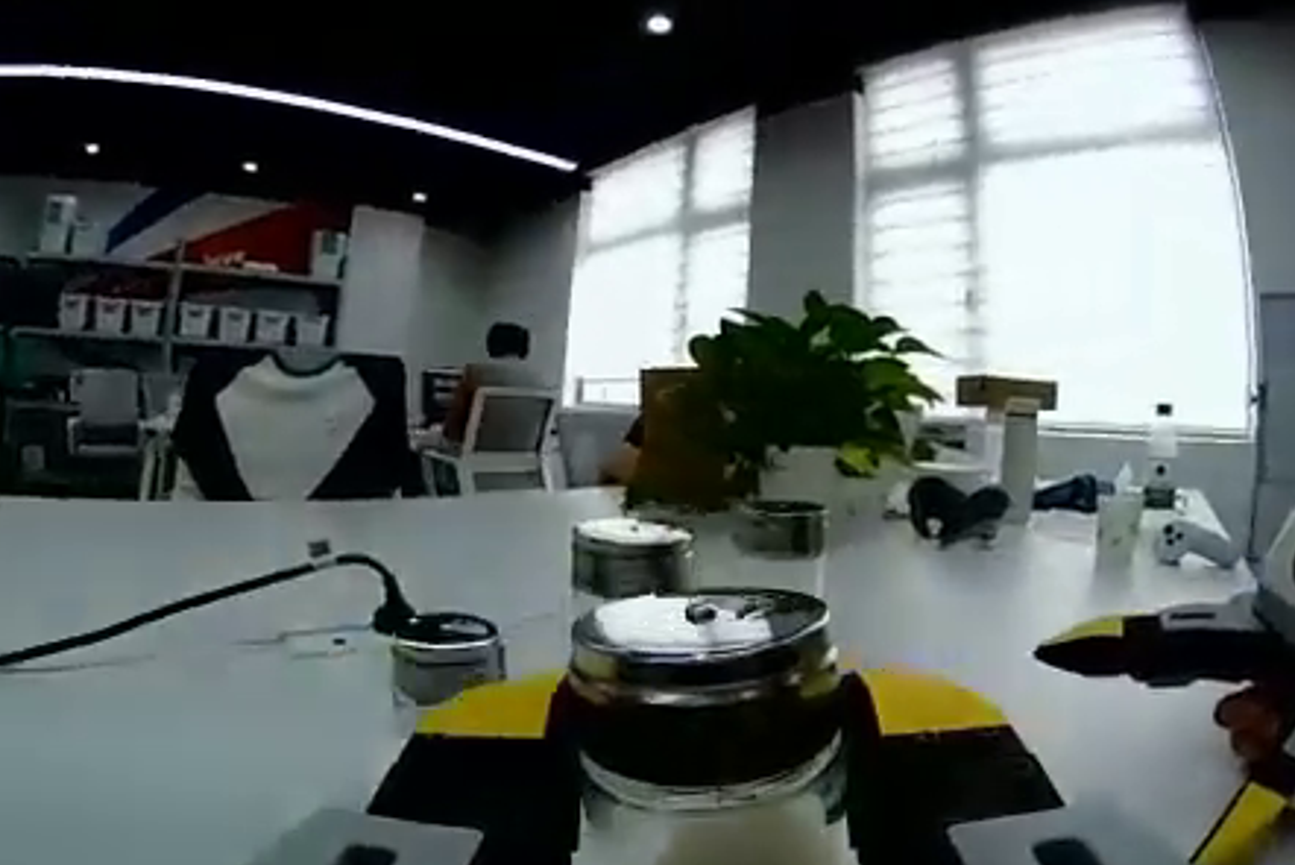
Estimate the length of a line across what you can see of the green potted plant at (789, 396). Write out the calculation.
Real size ~ 40.6 cm
Edge pixels: (678, 386), (920, 408)
Size in the image = sqrt((920 - 678)**2 + (408 - 386)**2) = 243 px
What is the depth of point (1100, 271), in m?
1.979
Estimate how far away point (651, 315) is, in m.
3.747
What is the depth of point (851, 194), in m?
2.728
